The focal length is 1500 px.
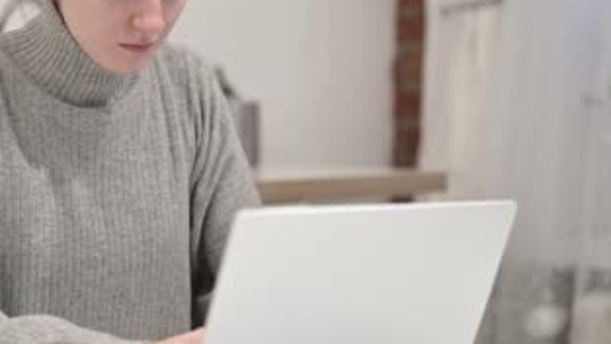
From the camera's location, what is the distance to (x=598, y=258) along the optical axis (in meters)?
3.00

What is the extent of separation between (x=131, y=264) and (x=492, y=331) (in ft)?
5.30

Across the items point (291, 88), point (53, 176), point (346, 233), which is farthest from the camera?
point (291, 88)

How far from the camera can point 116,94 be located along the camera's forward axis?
1.80 m

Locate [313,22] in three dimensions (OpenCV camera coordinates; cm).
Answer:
(2, -38, 376)

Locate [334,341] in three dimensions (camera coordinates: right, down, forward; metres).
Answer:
(0.02, 0.14, 1.23)

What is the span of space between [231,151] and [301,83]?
1.86 m

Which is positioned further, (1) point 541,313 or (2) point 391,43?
(2) point 391,43

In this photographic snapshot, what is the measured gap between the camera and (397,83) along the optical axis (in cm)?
396

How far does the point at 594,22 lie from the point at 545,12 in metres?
0.11

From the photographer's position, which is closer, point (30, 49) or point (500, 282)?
point (30, 49)

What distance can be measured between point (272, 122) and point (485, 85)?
58cm

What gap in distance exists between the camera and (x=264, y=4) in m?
3.65

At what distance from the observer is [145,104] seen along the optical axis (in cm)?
184

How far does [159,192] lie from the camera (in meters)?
1.80

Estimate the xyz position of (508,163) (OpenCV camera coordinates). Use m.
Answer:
(0.44, -0.02, 3.26)

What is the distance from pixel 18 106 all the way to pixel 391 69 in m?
2.32

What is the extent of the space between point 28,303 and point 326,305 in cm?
59

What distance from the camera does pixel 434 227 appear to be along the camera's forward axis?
4.05ft

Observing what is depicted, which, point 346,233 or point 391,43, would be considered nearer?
point 346,233

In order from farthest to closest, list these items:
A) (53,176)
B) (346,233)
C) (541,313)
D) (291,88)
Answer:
(291,88)
(541,313)
(53,176)
(346,233)

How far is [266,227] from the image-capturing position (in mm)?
1104

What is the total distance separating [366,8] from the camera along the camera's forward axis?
153 inches
